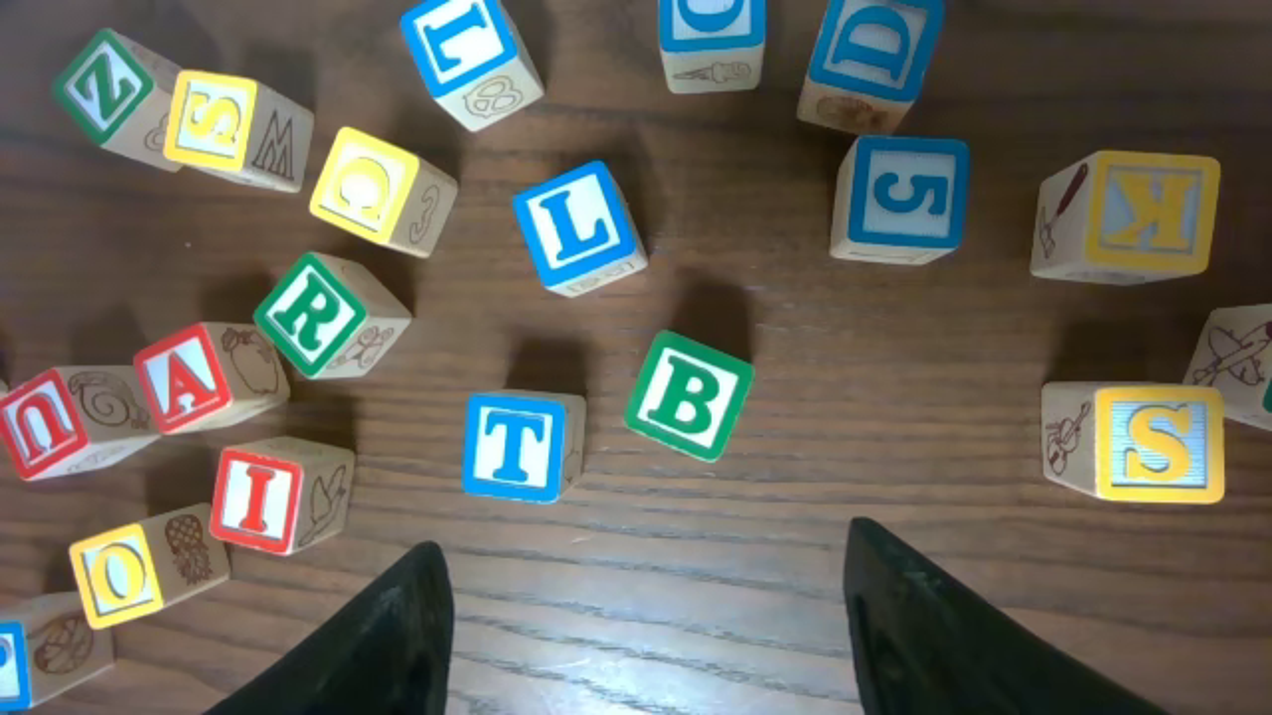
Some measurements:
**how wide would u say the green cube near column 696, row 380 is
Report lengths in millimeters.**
29 millimeters

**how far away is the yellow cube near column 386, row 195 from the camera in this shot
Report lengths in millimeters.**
198 millimeters

